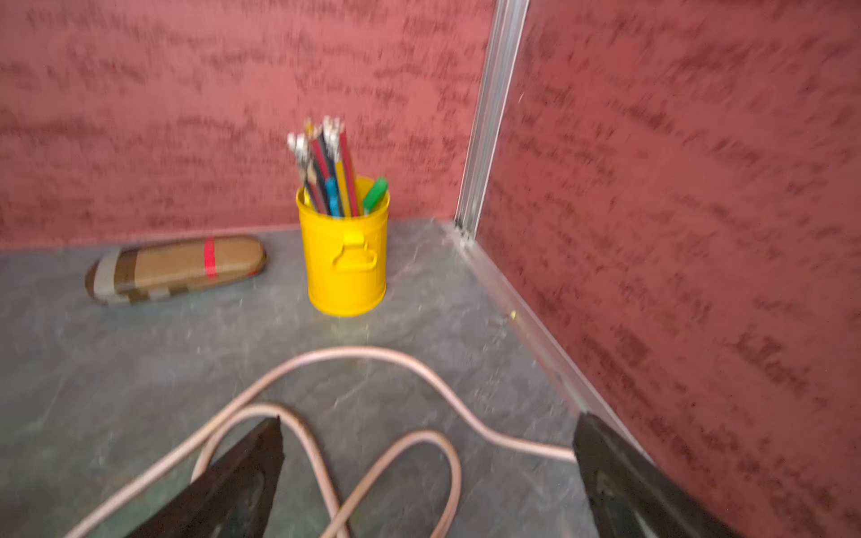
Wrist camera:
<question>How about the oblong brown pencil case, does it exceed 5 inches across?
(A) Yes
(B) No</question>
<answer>B</answer>
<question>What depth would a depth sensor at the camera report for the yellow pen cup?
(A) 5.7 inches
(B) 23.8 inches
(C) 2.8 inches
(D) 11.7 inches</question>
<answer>D</answer>
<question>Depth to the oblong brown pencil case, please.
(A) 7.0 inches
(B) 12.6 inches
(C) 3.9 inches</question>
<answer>B</answer>
